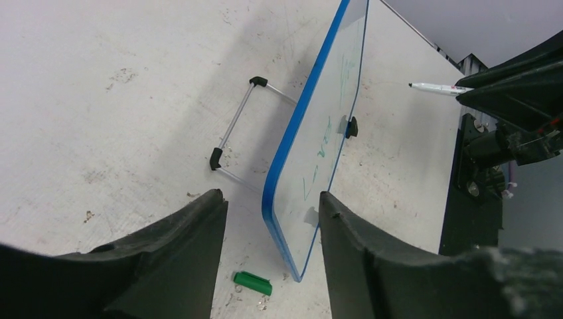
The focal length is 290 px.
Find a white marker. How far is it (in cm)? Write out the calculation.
Pixel: (446, 90)
Edges: (411, 87), (466, 92)
Size in the image = √((466 - 411)² + (92 - 87)²) = 55 px
Real size ≈ 5.4 cm
Depth = focal length · real size / size in the image = 290 · 5.4 / 55 = 28.5 cm
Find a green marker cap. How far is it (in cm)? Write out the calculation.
Pixel: (245, 279)
Edges: (234, 275), (271, 289)
Size in the image = √((271 - 234)² + (289 - 275)²) = 40 px
Real size ≈ 4.3 cm
Depth = focal length · real size / size in the image = 290 · 4.3 / 40 = 31.2 cm
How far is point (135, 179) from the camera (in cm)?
29.3
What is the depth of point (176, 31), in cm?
37.5
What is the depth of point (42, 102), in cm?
28.1
